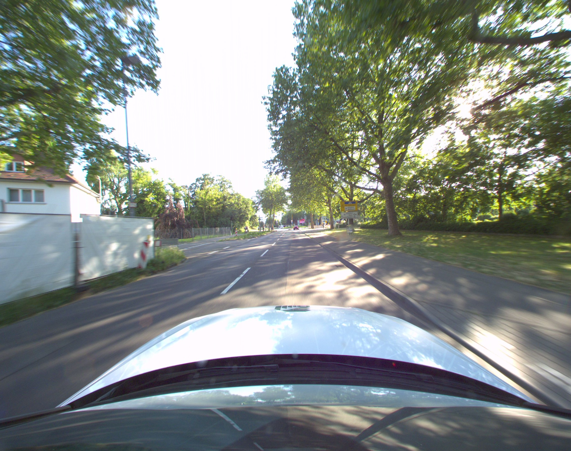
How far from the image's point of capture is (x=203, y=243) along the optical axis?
76.8ft

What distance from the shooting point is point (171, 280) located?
6443 mm

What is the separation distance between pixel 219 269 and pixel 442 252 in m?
8.94

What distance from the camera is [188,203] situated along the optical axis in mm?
56066

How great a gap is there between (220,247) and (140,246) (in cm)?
928

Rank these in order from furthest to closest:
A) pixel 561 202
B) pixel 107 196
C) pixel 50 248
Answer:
1. pixel 107 196
2. pixel 561 202
3. pixel 50 248

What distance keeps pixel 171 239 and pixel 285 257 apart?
736 centimetres

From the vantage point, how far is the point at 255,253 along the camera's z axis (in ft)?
39.0

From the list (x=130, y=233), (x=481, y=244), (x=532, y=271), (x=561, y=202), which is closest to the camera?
(x=532, y=271)

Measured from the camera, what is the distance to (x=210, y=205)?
57708mm

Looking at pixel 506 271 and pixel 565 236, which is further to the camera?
pixel 565 236

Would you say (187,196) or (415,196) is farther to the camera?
(187,196)

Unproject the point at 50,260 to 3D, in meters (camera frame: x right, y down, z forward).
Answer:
(-5.54, 0.83, 4.95)

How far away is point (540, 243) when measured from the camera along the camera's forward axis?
10530mm

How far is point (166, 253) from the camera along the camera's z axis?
33.9 feet

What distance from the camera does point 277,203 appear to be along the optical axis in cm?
6929

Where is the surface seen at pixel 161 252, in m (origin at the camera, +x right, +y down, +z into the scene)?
(-5.85, 1.27, 9.76)

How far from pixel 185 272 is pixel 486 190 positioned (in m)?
28.1

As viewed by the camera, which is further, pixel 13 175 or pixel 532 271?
pixel 13 175

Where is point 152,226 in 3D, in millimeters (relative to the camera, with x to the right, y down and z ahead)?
(-5733, 115, 8980)

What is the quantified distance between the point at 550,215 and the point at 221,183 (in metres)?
67.5

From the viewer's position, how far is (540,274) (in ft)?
16.1

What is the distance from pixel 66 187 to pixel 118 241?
25.0 m
